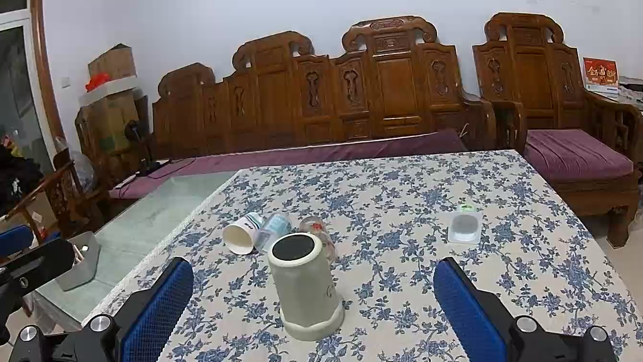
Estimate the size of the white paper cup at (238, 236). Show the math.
Actual span ≈ 8.8 cm
Opposite edges: (233, 252), (248, 213)
Span in pixels = √((248 - 233)² + (252 - 213)²) = 42 px
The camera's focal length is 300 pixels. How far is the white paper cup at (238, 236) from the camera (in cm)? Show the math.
Distance = focal length · actual span / span in pixels = 300 · 8.8 / 42 = 62.9 cm
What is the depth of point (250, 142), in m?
1.82
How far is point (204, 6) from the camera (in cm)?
167.3
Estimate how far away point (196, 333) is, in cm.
39.9
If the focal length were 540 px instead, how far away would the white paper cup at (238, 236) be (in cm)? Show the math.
Distance = focal length · actual span / span in pixels = 540 · 8.8 / 42 = 113.1 cm
